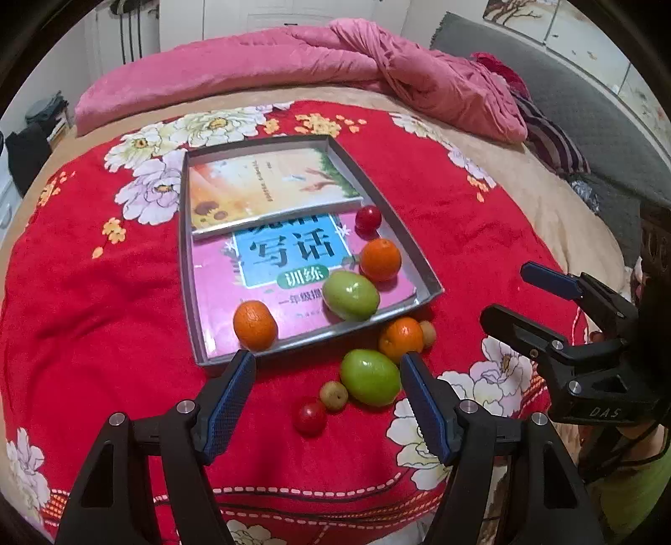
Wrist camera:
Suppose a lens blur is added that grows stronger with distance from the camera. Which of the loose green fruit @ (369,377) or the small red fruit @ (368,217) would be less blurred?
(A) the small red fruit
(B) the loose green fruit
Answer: B
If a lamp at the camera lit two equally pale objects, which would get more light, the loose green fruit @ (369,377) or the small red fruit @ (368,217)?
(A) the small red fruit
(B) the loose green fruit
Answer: B
